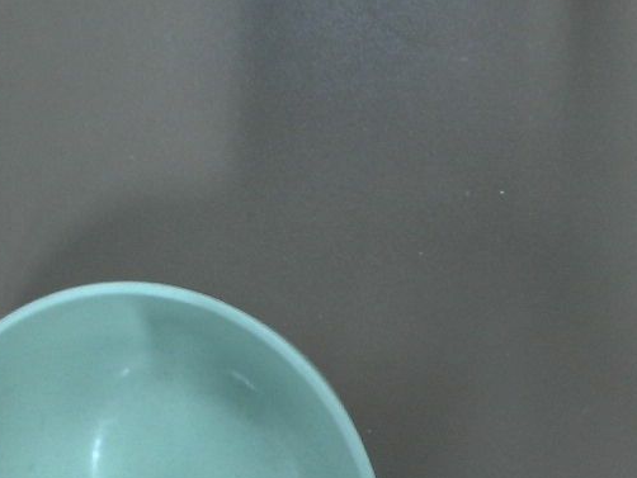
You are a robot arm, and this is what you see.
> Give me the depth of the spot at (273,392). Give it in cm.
20.4 cm
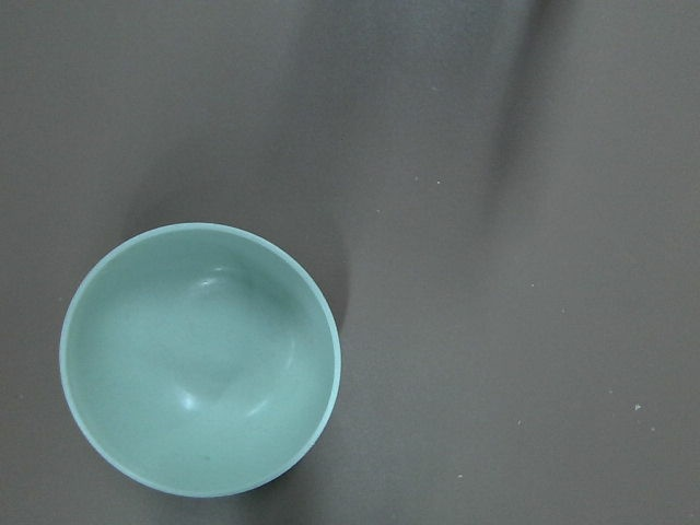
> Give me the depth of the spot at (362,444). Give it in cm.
30.4 cm
